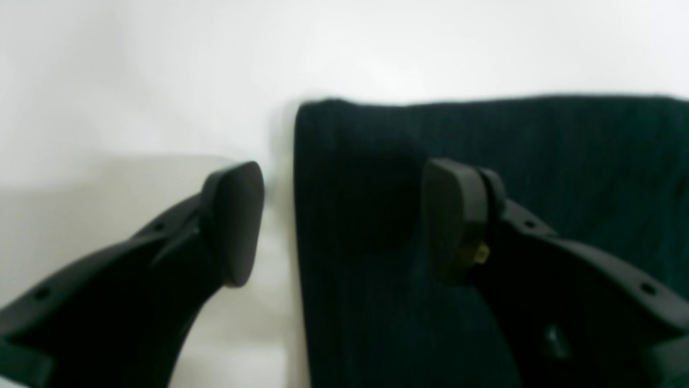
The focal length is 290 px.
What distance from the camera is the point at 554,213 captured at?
13.6 centimetres

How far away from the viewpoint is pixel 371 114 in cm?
11.8

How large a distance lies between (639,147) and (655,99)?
24 millimetres

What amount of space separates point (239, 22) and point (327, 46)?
0.043m

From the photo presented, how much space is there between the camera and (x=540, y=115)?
0.447ft

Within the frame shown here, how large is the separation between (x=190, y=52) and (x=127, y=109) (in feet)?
0.129

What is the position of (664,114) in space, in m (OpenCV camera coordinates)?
(0.149, -0.039, 0.136)

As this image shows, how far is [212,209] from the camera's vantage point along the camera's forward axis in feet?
0.254

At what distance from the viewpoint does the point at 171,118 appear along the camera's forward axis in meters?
0.135

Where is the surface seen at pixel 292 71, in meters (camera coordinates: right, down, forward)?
(-0.027, -0.059, 0.137)

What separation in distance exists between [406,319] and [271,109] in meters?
0.109

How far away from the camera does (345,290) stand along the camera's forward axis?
0.115 m

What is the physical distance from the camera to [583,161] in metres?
0.138

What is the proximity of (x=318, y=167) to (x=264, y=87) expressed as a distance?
2.09 inches

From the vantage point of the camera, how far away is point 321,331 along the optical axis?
4.95 inches

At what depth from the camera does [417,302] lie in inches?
4.59

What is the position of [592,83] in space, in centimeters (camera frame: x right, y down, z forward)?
(11.5, -5.4, 13.8)

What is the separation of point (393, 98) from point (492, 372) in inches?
5.09
